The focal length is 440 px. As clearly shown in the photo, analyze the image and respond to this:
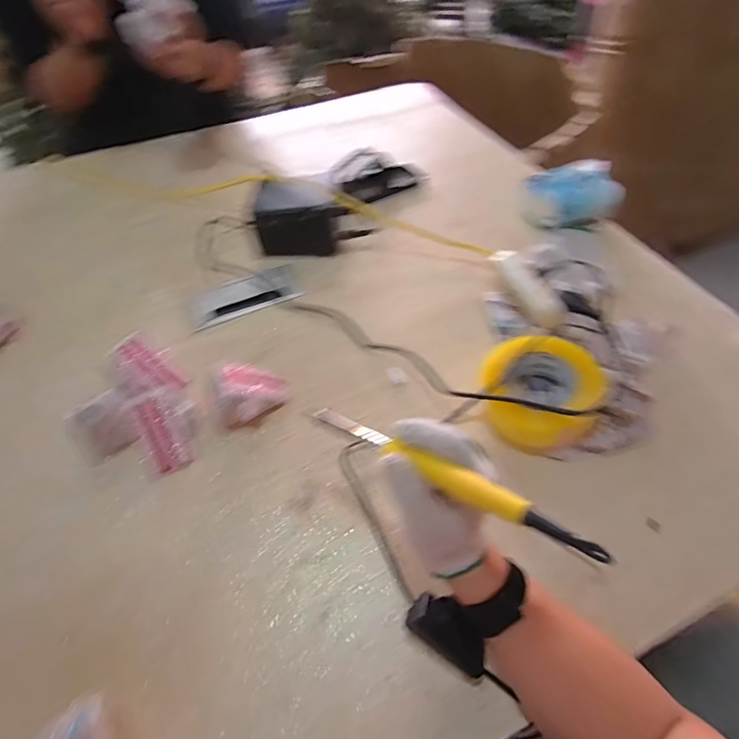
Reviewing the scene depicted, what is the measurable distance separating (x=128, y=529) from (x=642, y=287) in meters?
0.741

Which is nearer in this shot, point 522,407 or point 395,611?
point 395,611

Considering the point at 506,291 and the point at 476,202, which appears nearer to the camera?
the point at 506,291

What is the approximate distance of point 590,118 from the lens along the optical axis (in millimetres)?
1172

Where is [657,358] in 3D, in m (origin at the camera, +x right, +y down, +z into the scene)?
(0.343, -0.013, 0.523)

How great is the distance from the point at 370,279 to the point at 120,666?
544mm

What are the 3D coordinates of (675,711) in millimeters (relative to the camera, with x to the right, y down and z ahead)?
(229, 256, 328)

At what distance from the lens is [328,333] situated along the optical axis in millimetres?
652

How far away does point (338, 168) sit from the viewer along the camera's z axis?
792mm

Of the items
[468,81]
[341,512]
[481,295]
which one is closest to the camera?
[341,512]

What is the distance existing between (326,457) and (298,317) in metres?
0.238

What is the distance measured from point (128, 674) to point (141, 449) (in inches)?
8.36

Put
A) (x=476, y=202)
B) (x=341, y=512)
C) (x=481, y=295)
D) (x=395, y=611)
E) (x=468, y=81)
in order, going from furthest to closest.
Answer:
(x=468, y=81)
(x=476, y=202)
(x=481, y=295)
(x=341, y=512)
(x=395, y=611)

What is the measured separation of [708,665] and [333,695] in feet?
3.741

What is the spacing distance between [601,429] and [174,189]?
0.824 m

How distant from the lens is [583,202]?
0.714m

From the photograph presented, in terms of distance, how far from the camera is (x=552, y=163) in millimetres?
1142

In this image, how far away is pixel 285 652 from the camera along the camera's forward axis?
1.295ft

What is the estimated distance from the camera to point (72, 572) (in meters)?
0.436

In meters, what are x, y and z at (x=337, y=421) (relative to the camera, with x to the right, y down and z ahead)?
(-0.027, 0.045, 0.374)

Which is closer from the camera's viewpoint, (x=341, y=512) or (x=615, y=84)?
(x=341, y=512)

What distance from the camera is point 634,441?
48.0 cm

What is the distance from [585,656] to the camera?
1.104 feet
